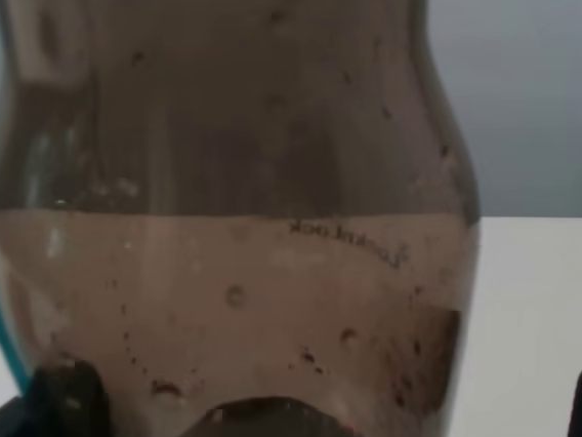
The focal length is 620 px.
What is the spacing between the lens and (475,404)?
9.61 inches

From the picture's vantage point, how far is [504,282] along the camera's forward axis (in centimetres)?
30.2

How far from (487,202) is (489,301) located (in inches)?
8.05

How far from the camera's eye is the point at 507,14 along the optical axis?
1.314 ft

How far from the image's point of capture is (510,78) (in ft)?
1.392

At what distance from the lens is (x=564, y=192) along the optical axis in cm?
47.2

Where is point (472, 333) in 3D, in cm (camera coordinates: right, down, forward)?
(8.1, 5.1, 27.6)

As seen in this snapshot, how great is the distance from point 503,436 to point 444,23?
0.892 feet

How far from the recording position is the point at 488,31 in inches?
16.03

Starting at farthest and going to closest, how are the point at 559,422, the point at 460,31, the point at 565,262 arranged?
the point at 460,31 > the point at 565,262 > the point at 559,422

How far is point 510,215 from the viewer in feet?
1.600

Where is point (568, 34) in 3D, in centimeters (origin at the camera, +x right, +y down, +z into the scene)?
(17.9, -11.8, 40.4)

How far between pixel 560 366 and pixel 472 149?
22.8 cm

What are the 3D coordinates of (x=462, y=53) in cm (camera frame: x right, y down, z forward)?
(11.4, -10.9, 41.7)

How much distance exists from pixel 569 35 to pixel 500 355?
24.3 cm

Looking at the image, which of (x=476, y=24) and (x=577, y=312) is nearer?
(x=577, y=312)

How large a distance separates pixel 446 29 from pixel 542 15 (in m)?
0.060

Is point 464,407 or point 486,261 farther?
point 486,261

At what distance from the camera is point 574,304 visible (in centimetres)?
28.8

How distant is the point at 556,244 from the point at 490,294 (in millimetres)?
59

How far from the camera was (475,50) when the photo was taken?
0.416m

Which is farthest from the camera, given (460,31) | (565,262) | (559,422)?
(460,31)

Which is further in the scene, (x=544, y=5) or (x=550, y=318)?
(x=544, y=5)
